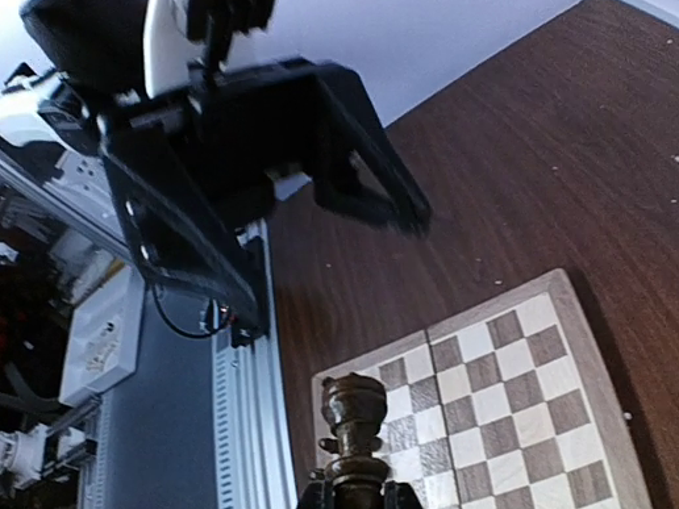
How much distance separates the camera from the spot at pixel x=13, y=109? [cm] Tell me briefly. It's 30.0 centimetres away.
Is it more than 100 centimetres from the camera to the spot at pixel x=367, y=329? nope
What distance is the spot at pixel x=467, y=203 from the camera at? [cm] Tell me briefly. The camera is 51.1 centimetres from the spot at pixel x=467, y=203.
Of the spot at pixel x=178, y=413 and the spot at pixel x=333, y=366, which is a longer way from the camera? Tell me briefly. I'd go with the spot at pixel x=178, y=413.
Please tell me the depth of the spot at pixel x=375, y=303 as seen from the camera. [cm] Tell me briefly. I'd estimate 51.6 centimetres.
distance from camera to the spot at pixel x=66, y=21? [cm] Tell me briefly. Maybe 16.1 centimetres.
